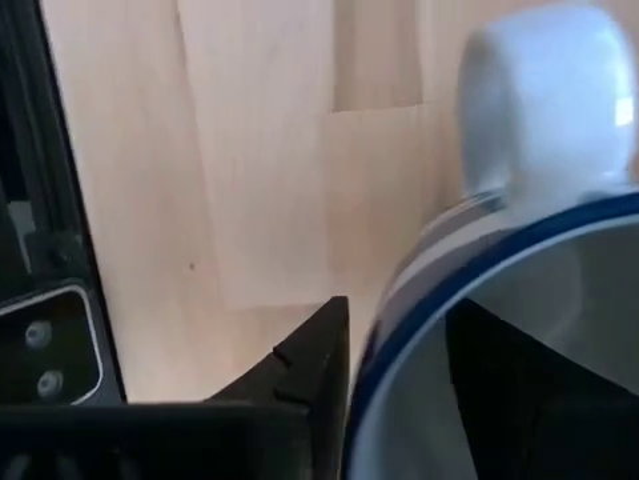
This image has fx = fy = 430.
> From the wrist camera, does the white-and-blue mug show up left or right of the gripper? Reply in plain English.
right
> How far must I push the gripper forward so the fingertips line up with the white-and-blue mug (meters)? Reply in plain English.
I'd say 0.014 metres.
